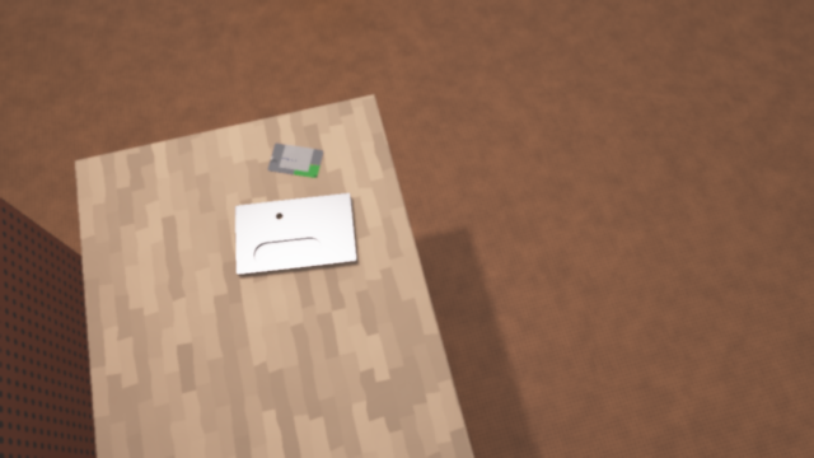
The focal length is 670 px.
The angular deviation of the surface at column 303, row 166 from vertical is 90°.
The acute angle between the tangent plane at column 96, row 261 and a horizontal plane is 0°.
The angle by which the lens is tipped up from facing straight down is 22°.
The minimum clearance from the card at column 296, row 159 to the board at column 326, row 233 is 42 millimetres.
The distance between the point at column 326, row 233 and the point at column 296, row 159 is 153 millimetres.
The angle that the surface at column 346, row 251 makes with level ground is 0°.
